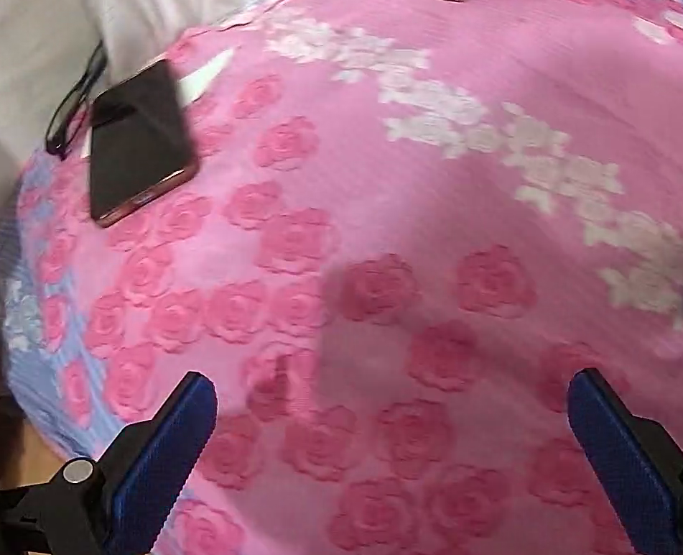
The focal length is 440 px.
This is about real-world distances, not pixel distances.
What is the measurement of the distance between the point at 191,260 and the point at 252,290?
0.043 m

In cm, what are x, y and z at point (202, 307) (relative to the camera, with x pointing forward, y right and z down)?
(21.3, -6.9, 1.5)

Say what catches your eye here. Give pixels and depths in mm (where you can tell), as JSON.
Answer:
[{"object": "black phone", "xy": [138, 144], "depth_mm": 278}, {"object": "black cable", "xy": [74, 107]}]

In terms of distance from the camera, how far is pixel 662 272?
17.5 centimetres

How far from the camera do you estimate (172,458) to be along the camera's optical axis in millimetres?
89

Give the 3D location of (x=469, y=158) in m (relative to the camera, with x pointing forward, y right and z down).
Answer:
(0.225, 0.068, -0.064)

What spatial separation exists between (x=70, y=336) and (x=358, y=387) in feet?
0.581

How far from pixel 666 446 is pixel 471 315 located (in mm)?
119

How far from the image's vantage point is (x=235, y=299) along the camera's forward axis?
211mm

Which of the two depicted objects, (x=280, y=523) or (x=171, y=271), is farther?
(x=171, y=271)

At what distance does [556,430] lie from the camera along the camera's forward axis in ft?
0.509

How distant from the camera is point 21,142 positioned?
0.320m

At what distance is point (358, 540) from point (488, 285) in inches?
4.81

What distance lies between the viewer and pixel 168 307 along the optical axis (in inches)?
8.57

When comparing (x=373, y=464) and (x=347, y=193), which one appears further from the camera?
(x=347, y=193)

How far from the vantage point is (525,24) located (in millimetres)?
281

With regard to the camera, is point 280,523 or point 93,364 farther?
point 93,364

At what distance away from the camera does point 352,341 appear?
0.622 feet
